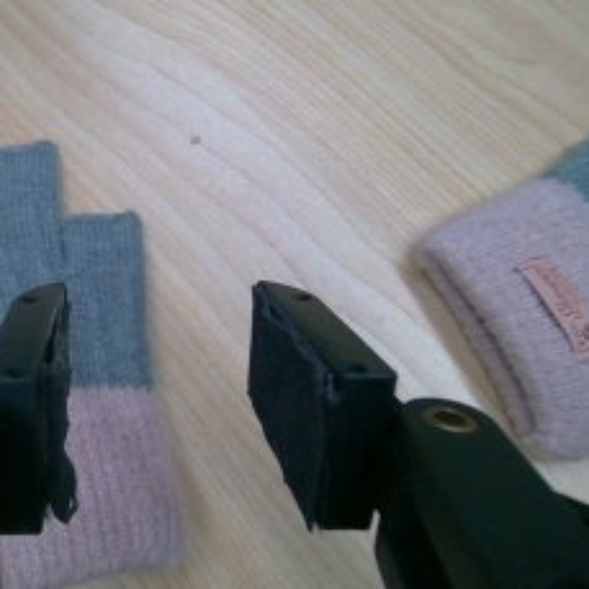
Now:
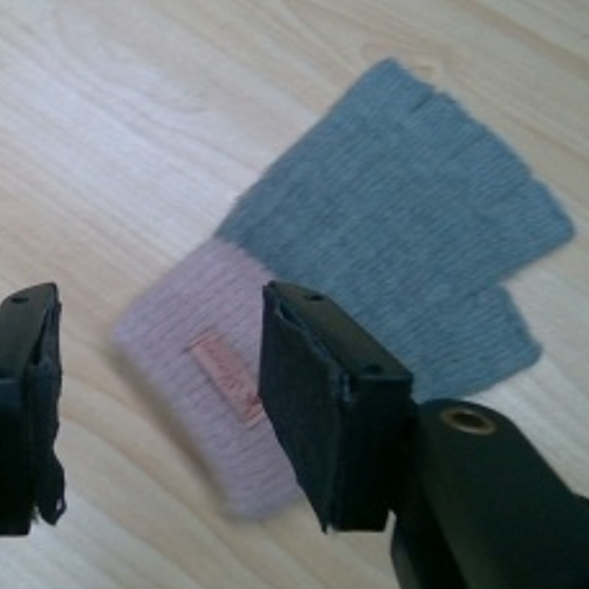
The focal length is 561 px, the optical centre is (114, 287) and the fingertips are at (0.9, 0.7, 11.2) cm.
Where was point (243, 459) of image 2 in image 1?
[568, 390]
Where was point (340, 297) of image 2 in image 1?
out of view
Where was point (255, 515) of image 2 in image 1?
[566, 453]
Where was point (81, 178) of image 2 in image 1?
[394, 101]
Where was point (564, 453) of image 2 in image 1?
out of view
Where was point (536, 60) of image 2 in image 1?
out of view
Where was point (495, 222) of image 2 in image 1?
out of view
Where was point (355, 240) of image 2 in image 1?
out of view
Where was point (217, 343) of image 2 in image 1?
[551, 271]
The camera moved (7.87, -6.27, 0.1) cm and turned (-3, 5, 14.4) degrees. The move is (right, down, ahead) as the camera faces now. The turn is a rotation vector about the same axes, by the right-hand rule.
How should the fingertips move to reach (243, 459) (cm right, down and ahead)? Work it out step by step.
Same point in image 1: (568, 390)
Lens distortion: small
Corrected for the turn = (568, 390) rotated by (3, -5, -14.4) degrees = (498, 252)
Disparity in x = 498 − 243 = 255 px
Pixels from centre = 498 − 114 = 384 px
Depth = (focal length × move right − pixels from centre × move ahead) / disparity = (561 × 7.87 − 384 × 0.1) / 255 = (4415.07 − 38.4) / 255 = 4376.67 / 255 = 17.2 cm
Right of the camera = (x − centre x) × depth / focal length = (243 − 114) × 17.2 / 561 = 4.0 cm
Down from the camera = (y − centre y) × depth / focal length = (459 − 287) × 17.2 / 561 = 5.3 cm
From the fingertips = (right, down, depth) − fingertips = (4.0, 5.3, 17.2) − (0.9, 0.7, 11.2) = (3.1, 4.6, 6.0) cm
Between the fingers? no
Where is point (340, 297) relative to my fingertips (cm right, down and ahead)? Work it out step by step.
Same point in image 1: out of view, so can't triangulate
Depth ≈ 18.4 cm
Right of the camera = (x − centre x) × depth / focal length = (340 − 114) × 18.4 / 561 = 7.4 cm
Down from the camera = (y − centre y) × depth / focal length = (297 − 287) × 18.4 / 561 = 0.3 cm
From the fingertips = (right, down, depth) − fingertips = (7.4, 0.3, 18.4) − (0.9, 0.7, 11.2) = (6.5, -0.4, 7.2) cm
Between the fingers? no
